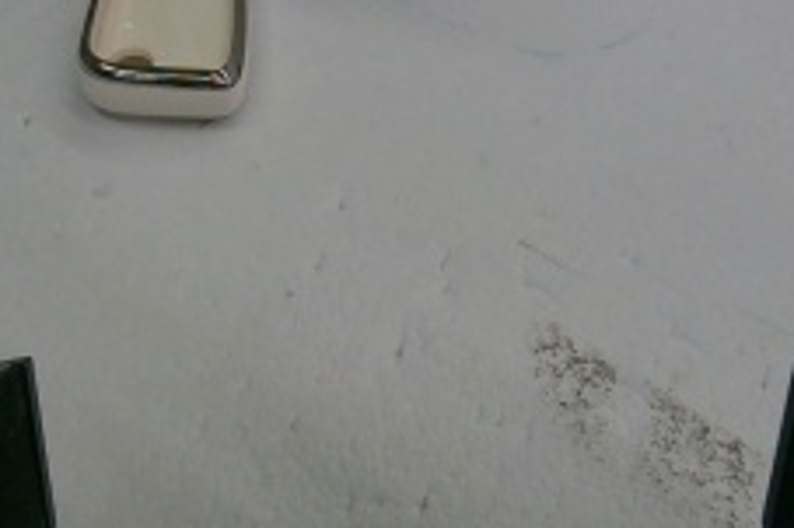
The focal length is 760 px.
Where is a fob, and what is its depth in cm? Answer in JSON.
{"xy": [166, 29], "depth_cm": 18.9}
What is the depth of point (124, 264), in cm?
16.5
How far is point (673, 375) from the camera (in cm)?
15.9
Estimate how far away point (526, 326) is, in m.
0.163
